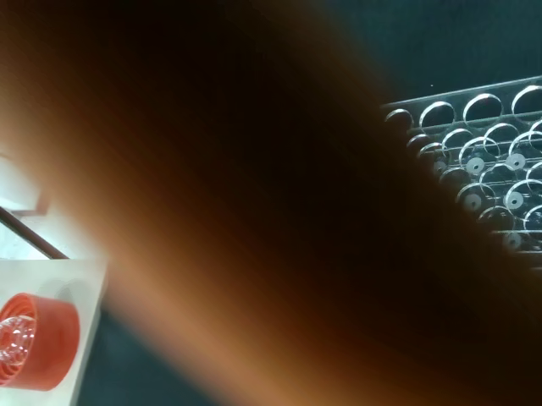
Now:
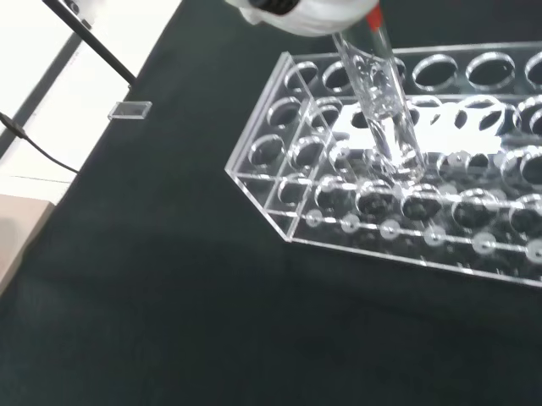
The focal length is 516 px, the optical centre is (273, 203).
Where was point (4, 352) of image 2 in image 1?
[108, 387]
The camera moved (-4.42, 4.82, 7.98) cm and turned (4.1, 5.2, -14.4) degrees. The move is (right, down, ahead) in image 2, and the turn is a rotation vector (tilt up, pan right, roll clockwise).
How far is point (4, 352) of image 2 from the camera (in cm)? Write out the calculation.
Match in image 1: (108, 387)
Lens distortion: small
With the camera's turn undone = (108, 387) rotated by (-4.1, -5.2, 14.4) degrees = (1, 381)
Disparity in y = 381 - 352 = 29 px
Pixels from centre = 381 - 203 = 178 px
Depth = (focal length * move down - pixels from centre * move ahead) / disparity = (516 * 4.82 - 178 * 7.98) / 29 = (2487.12 - 1420.44) / 29 = 1066.68 / 29 = 36.8 cm
